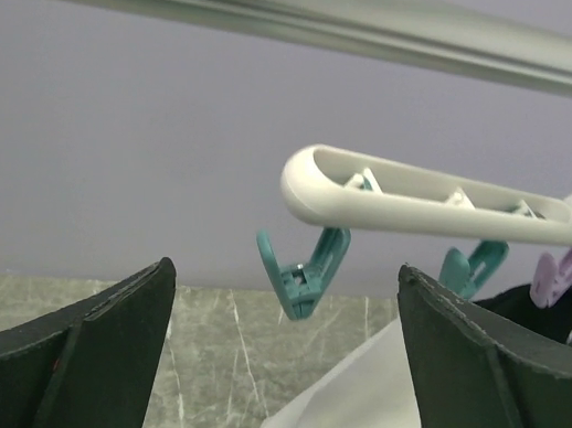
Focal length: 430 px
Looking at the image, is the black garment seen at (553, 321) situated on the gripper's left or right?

right

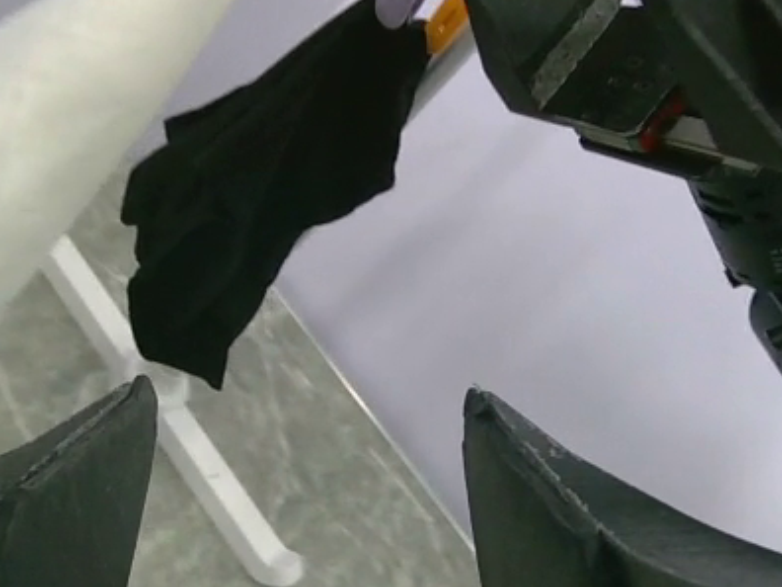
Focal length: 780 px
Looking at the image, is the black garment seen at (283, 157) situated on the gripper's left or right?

left

